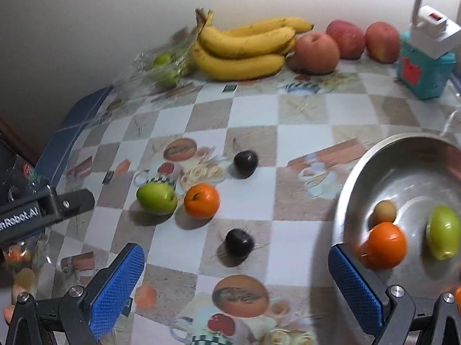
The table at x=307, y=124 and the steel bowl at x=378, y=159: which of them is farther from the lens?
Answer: table
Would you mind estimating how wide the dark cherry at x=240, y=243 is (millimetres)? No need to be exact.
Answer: 27
